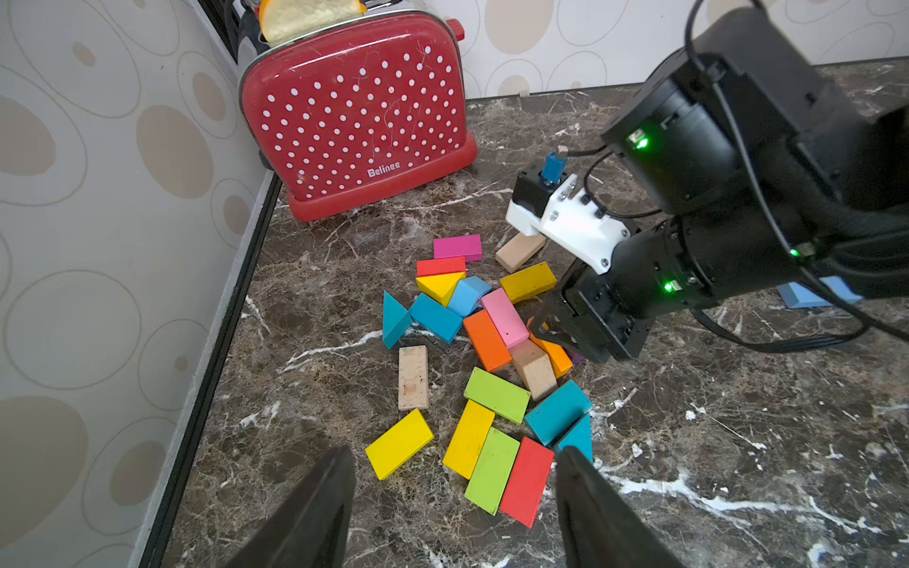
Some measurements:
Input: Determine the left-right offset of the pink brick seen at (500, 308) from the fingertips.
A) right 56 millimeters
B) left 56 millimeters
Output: A)
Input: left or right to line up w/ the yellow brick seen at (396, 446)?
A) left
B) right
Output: A)
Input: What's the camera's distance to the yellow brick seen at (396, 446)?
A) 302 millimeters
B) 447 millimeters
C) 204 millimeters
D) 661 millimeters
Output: A)
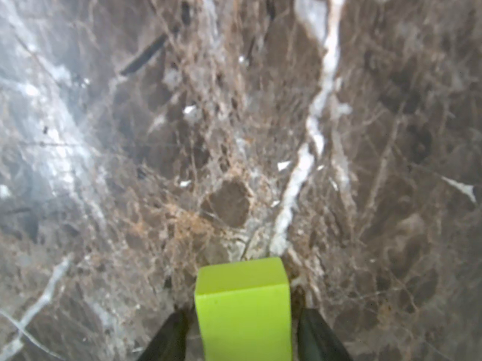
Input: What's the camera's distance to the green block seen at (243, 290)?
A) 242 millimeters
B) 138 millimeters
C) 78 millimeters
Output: C)
